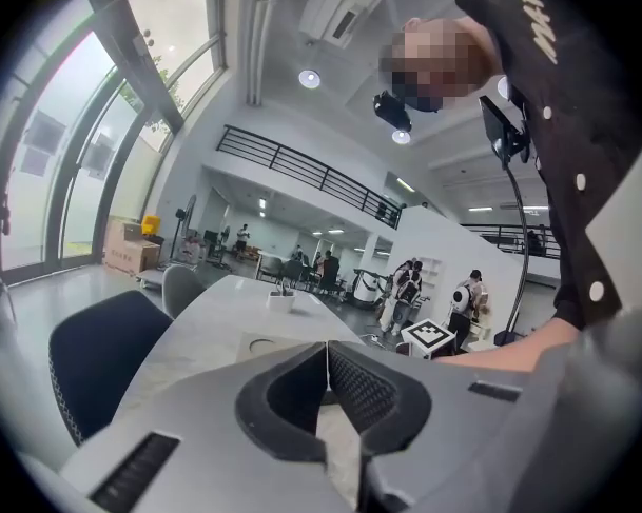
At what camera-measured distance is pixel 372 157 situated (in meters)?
4.837

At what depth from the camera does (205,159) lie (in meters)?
3.120

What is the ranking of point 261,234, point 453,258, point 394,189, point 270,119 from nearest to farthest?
point 453,258 < point 270,119 < point 394,189 < point 261,234

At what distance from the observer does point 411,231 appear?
456.0cm

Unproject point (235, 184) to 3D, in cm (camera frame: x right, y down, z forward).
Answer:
(-302.8, -255.9, 502.2)

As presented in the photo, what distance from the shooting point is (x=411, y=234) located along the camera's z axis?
14.841 ft

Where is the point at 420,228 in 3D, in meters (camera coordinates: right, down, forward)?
(2.981, -0.877, 4.299)

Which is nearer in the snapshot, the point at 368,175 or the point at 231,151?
the point at 231,151

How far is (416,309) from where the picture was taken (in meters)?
3.574

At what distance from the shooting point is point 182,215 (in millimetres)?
2221

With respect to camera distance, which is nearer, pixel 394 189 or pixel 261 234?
pixel 394 189

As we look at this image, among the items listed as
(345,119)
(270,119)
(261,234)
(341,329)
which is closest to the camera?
(341,329)

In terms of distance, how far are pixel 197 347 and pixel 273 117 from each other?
5.572 meters

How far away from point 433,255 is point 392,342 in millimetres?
2580

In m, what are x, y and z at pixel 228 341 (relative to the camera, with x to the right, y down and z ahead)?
(-0.264, 0.240, 0.380)

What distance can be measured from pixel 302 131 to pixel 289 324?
207.59 inches

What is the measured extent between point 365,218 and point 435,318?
135.33 inches

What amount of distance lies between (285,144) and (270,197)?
170.2 cm

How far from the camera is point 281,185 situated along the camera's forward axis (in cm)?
392.6

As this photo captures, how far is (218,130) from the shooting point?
3.029 metres

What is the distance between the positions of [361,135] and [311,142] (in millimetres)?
1804

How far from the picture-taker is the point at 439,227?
372.6 cm
